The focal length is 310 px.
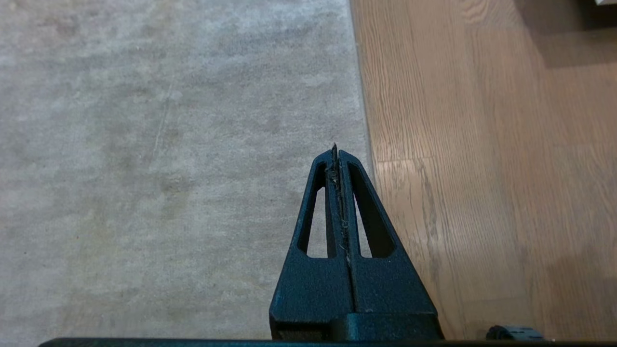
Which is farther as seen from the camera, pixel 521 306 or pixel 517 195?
pixel 517 195

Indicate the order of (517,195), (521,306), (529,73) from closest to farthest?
(521,306) → (517,195) → (529,73)

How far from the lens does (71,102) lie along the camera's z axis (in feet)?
2.421

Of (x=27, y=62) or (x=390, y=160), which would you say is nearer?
(x=390, y=160)

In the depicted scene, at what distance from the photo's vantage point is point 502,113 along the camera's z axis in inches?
27.45

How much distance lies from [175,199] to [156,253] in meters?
0.121

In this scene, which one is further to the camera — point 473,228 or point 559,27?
point 559,27

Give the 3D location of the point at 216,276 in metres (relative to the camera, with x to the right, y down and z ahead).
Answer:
(-0.190, 0.202, 0.644)

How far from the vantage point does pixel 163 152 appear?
70.6cm

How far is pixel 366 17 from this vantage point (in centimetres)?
76.6

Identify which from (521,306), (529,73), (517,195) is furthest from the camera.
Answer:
(529,73)

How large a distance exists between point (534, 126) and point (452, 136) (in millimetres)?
184

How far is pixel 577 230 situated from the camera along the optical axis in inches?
25.07

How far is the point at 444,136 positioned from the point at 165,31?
0.717 metres

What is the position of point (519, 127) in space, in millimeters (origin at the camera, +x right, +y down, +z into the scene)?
(466, -114, 689)

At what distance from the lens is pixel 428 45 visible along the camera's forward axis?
743 mm

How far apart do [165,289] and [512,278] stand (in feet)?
2.319

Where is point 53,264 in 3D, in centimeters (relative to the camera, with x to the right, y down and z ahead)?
(-55.0, 18.4, 66.8)

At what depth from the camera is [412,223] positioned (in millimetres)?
657

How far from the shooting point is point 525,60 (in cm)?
72.3

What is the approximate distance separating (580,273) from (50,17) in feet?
4.447

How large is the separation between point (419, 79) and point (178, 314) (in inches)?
28.92

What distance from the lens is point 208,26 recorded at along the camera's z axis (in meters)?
0.772
